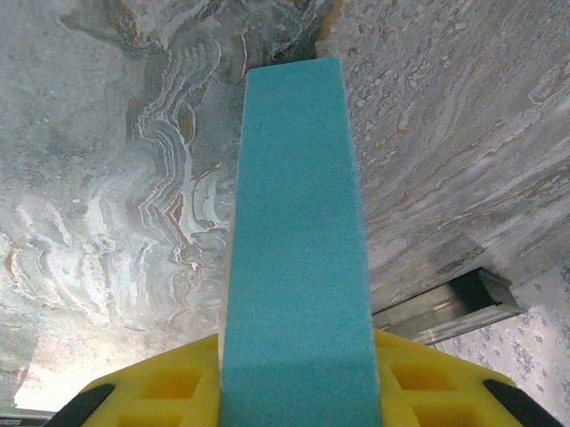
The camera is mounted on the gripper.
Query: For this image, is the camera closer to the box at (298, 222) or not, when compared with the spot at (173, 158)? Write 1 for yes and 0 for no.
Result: 1
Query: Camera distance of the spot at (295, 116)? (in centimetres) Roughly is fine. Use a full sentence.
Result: Measured from the camera, the spot at (295, 116) is 9 cm away.
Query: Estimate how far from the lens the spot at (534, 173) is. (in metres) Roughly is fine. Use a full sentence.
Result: Along the camera's viewing axis, the spot at (534, 173) is 0.21 m out.
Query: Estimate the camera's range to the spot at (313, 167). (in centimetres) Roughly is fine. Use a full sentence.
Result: The estimated depth of the spot at (313, 167) from the camera is 8 cm.
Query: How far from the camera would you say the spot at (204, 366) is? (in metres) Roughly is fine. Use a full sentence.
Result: The depth of the spot at (204, 366) is 0.07 m.
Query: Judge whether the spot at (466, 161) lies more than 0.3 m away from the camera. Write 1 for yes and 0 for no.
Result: 0
